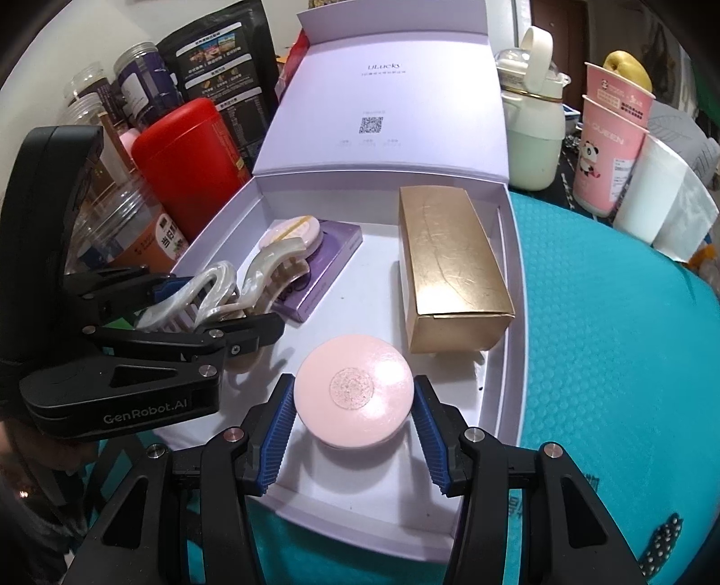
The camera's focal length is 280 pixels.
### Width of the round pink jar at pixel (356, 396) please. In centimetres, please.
approximately 4.8 cm

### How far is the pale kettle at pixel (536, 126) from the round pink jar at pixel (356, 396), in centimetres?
approximately 28.3 cm

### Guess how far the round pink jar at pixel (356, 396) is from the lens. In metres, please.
approximately 0.105 m

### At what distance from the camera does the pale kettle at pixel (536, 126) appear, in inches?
approximately 7.1 in

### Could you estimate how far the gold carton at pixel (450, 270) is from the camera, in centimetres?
approximately 12.0 cm

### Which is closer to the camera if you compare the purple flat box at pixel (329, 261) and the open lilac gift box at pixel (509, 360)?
the open lilac gift box

